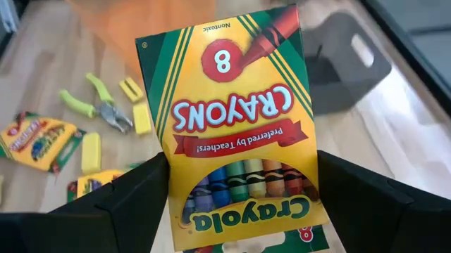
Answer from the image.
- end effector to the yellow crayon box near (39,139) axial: 7.8 inches
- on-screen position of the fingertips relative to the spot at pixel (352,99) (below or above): below
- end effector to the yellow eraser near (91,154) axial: 7.1 inches
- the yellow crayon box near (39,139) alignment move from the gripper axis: 10.7 inches left, 3.0 inches down
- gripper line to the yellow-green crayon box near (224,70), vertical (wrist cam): 1.7 inches up
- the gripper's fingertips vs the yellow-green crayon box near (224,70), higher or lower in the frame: lower
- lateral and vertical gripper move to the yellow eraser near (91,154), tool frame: 7.5 inches left, 3.6 inches down
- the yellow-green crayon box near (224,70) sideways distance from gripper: 0.4 inches left
